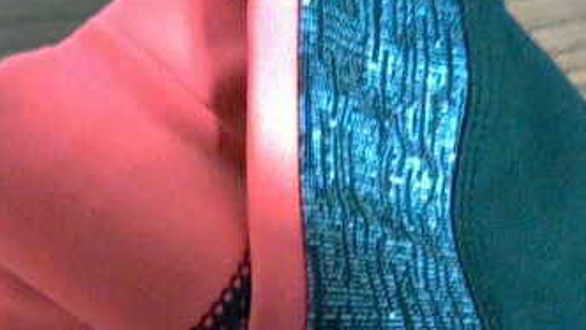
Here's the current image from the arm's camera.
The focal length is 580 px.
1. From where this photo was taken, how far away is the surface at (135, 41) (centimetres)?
Depth: 11.4 centimetres.
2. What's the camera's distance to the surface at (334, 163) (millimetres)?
109 millimetres from the camera.
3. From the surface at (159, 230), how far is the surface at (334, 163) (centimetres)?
3.5 centimetres or so.
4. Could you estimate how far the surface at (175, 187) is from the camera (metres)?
Close to 0.099 metres.
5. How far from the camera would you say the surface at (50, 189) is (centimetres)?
About 9.2 centimetres from the camera.
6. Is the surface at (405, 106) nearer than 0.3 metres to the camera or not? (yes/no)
Yes
